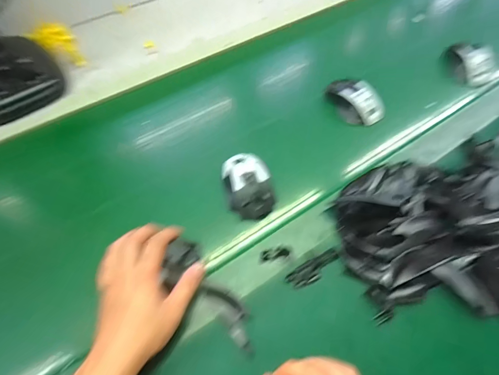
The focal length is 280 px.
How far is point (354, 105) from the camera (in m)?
0.502
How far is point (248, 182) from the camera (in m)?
0.418
